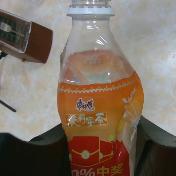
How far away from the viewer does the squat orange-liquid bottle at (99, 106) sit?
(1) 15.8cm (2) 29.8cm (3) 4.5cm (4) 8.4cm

4

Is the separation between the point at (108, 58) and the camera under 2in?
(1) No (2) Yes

1

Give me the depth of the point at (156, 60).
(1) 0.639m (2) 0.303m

2

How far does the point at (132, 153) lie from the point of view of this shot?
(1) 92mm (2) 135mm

1

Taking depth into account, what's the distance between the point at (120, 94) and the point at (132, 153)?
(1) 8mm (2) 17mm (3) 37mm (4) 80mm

3

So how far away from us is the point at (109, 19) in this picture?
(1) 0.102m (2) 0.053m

1

